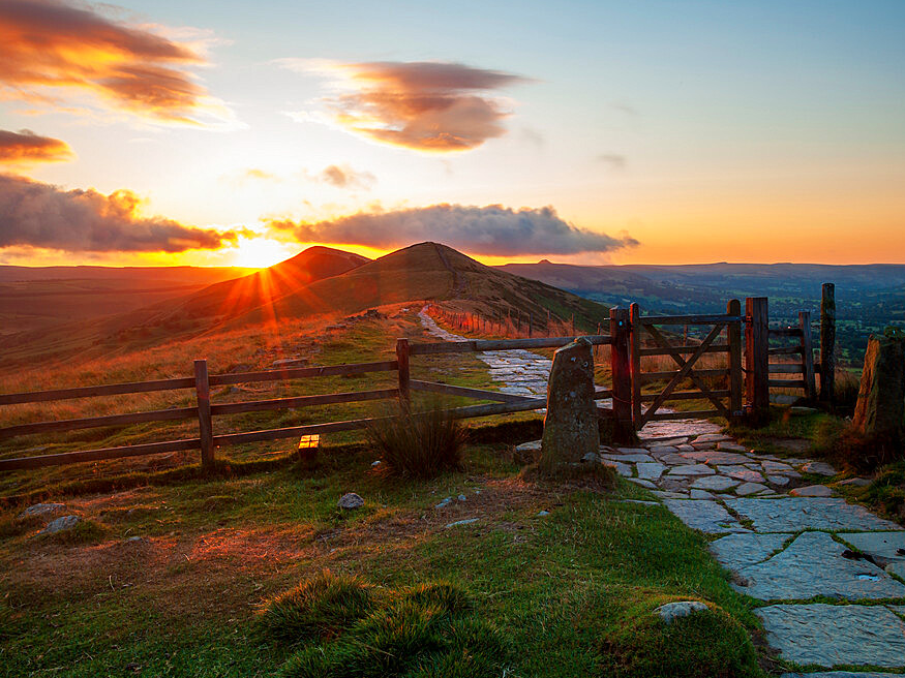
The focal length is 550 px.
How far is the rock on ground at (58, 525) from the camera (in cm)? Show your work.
Edges: (41, 531), (79, 521)
Physical span ≈ 39.5 cm
Span in pixels = √((79 − 41)² + (531 − 521)²) = 39 px
Depth = focal length × physical span ÷ span in pixels = 550 × 39.5 ÷ 39 = 557.1 cm
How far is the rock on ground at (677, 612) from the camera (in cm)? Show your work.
Edges: (658, 618), (702, 602)
Physical span ≈ 27.3 cm
Span in pixels = √((702 − 658)² + (618 − 602)²) = 47 px
Depth = focal length × physical span ÷ span in pixels = 550 × 27.3 ÷ 47 = 319.5 cm
